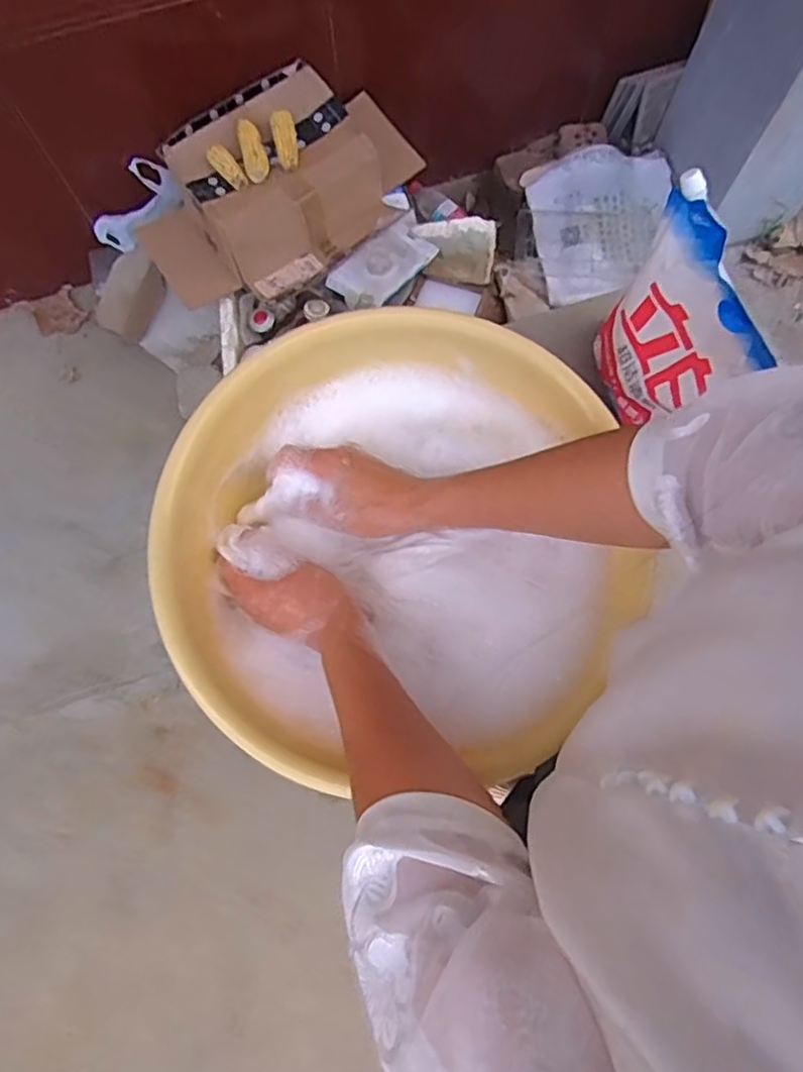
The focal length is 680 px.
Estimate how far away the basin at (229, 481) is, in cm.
55.7
